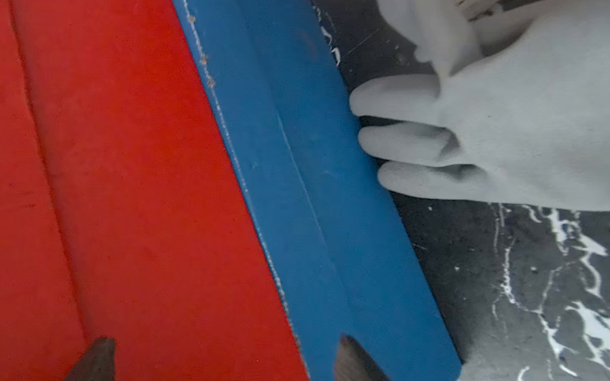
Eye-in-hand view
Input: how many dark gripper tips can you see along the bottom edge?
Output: two
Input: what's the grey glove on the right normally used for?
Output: it's worn to cover and protect a hand.
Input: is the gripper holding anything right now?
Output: no, it looks open and isn't gripping anything.
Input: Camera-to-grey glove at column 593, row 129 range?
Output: About 168 mm
